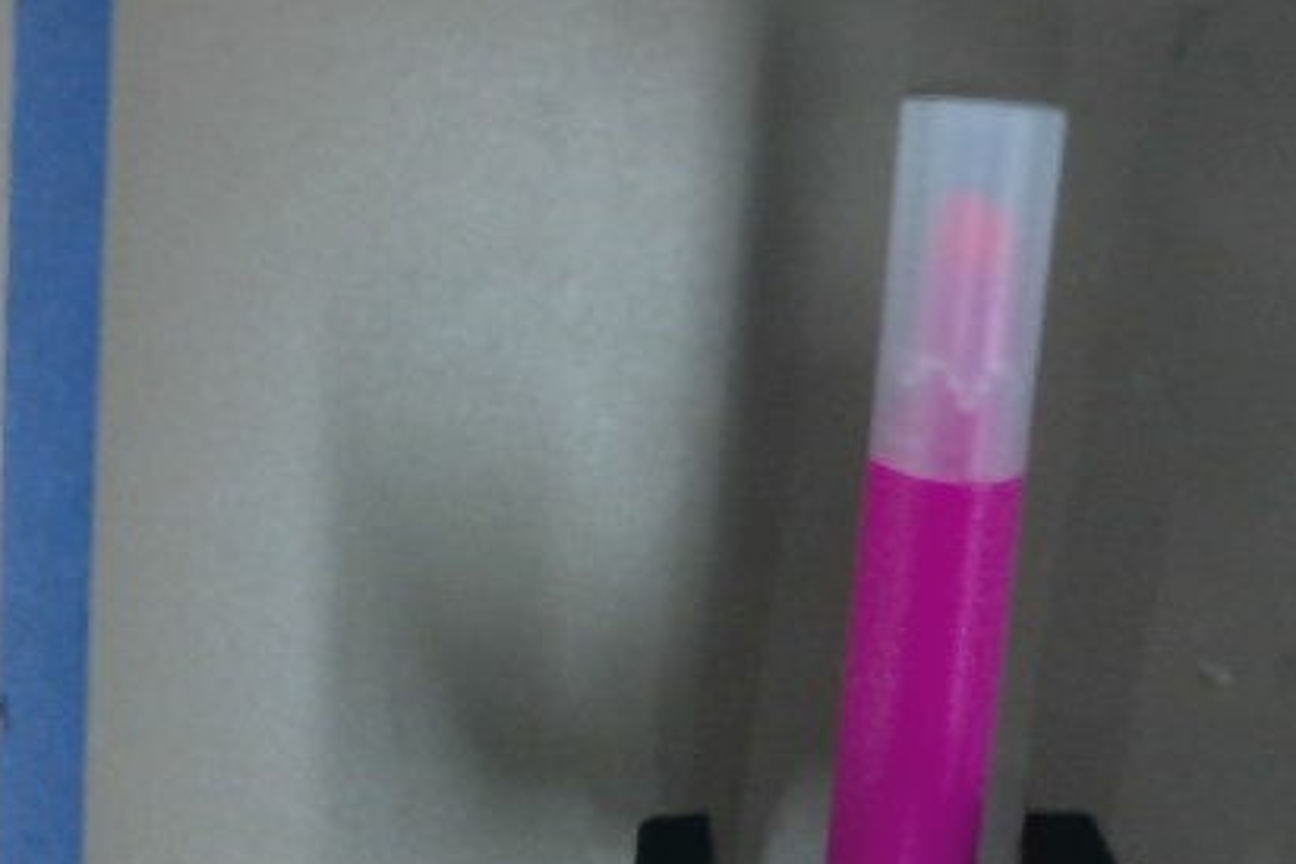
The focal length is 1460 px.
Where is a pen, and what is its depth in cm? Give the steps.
Position in the image: (979, 162)
Opposite edges: (853, 610), (1004, 627)
Apparent span = sqrt((1004 - 853)**2 + (627 - 610)**2) = 152 px
True span ~ 1.5 cm
Depth = focal length * true span / apparent span = 1460 * 1.5 / 152 = 14.4 cm
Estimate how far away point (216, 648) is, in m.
0.16
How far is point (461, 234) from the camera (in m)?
0.15
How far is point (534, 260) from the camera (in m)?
0.15
